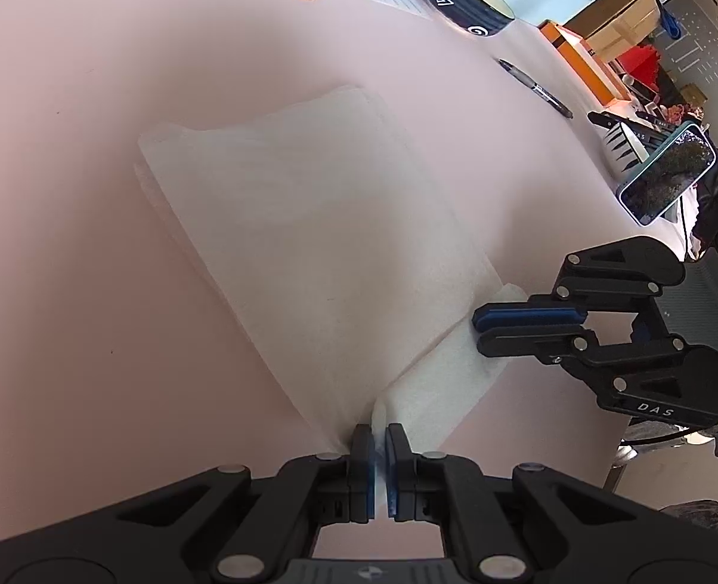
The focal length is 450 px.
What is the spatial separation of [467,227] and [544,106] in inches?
12.66

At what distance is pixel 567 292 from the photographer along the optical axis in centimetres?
21.9

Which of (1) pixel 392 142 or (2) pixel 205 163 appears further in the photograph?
(1) pixel 392 142

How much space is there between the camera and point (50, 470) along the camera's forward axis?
0.10 metres

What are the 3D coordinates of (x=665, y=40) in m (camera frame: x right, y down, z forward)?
(4.625, -4.017, 4.862)

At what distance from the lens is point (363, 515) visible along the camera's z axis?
10.1 cm

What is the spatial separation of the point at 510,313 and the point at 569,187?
25.5 cm

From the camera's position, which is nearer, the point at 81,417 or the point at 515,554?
the point at 515,554

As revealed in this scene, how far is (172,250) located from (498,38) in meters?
0.55

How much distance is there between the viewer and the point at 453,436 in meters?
0.19

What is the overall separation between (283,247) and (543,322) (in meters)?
0.13

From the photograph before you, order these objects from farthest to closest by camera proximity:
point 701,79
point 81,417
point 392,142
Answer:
point 701,79 > point 392,142 > point 81,417

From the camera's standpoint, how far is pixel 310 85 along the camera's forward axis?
0.797 feet

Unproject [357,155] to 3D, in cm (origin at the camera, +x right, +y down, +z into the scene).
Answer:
(-0.1, -7.4, 23.6)

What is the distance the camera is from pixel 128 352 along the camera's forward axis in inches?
5.17

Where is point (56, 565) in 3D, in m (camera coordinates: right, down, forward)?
(-0.047, 0.040, 0.047)

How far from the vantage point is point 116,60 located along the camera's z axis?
176 mm

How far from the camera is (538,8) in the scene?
659mm

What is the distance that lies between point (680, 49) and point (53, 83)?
759.3cm

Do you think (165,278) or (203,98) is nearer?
(165,278)

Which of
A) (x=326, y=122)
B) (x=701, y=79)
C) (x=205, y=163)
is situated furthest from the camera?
(x=701, y=79)

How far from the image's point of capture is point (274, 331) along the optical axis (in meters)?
0.17

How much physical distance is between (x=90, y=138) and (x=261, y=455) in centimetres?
14.3
